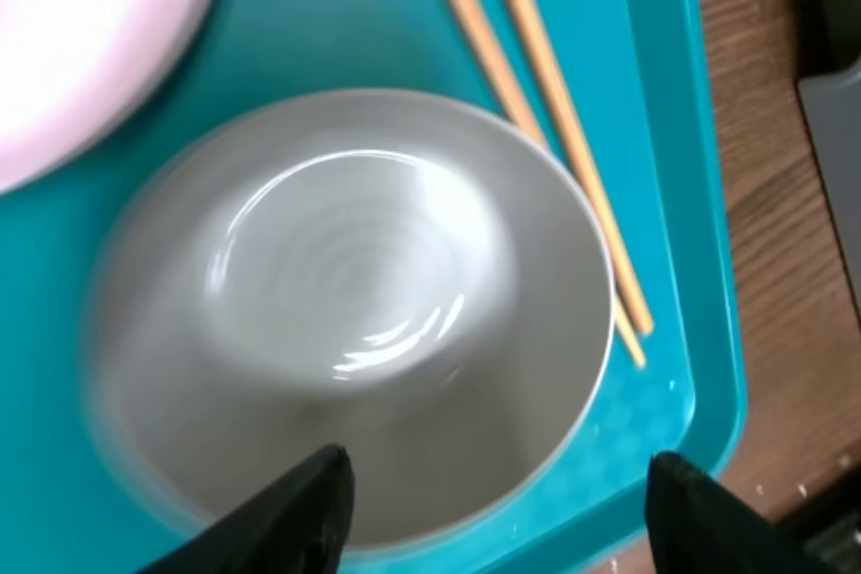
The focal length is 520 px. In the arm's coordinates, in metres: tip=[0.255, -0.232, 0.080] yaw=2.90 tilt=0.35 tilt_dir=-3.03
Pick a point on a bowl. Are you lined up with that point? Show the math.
Bowl: at (353, 294)
Spot straight below the gripper: (417, 314)
Error right in the image ≈ -0.020 m
Error up in the image ≈ 0.010 m
Image right, in the arm's axes = (cos(yaw), sin(yaw)) = (cos(2.90), sin(2.90)) = (-0.971, 0.239)
Image up, in the arm's axes = (-sin(yaw), cos(yaw)) = (-0.239, -0.971)
Move = error right × image right + error up × image up = -0.020 × (-0.971, 0.239) + 0.010 × (-0.239, -0.971) = (0.017, -0.014) m
Goal = tip + move = (0.255, -0.232) + (0.017, -0.014) = (0.272, -0.246) m
Length of the move = √(0.017² + (-0.014)²) = 0.022 m
Lined up (within 0.02 m)? 0.022 ≥ 0.02, so no
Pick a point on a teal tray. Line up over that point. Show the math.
Teal tray: at (283, 48)
Spot straight below the gripper: (417, 314)
Error right in the image ≈ -0.032 m
Error up in the image ≈ 0.078 m
Image right, in the arm's axes = (cos(yaw), sin(yaw)) = (cos(2.90), sin(2.90)) = (-0.971, 0.239)
Image up, in the arm's axes = (-sin(yaw), cos(yaw)) = (-0.239, -0.971)
Move = error right × image right + error up × image up = -0.032 × (-0.971, 0.239) + 0.078 × (-0.239, -0.971) = (0.012, -0.083) m
Goal = tip + move = (0.255, -0.232) + (0.012, -0.083) = (0.267, -0.315) m
Length of the move = √(0.012² + (-0.083)²) = 0.084 m
Lined up already (within 0.02 m)? 0.084 ≥ 0.02, so no
